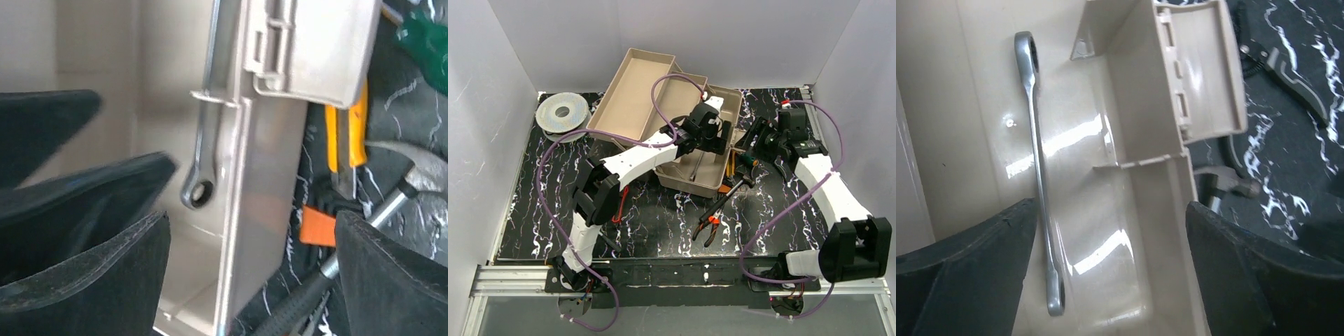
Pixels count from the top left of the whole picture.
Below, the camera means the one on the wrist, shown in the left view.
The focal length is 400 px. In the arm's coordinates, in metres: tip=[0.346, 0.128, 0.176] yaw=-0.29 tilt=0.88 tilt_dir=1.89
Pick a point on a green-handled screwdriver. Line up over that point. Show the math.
Green-handled screwdriver: at (439, 52)
Going straight down, the gripper lands at: (363, 160)
Error right in the picture ≈ 0.046 m
Error up in the picture ≈ 0.067 m
Picture right, in the arm's axes = (cos(yaw), sin(yaw)) = (cos(-0.29), sin(-0.29)) = (0.958, -0.286)
Picture up, in the arm's axes = (-sin(yaw), cos(yaw)) = (0.286, 0.958)
Move = error right · picture right + error up · picture up = 0.046 · (0.958, -0.286) + 0.067 · (0.286, 0.958) = (0.063, 0.051) m
Target = tip + move = (0.346, 0.128) + (0.063, 0.051) = (0.409, 0.179) m
Length of the move = √(0.063² + 0.051²) = 0.081 m
Lined up before moving (within 0.02 m)? 0.081 ≥ 0.02, so no
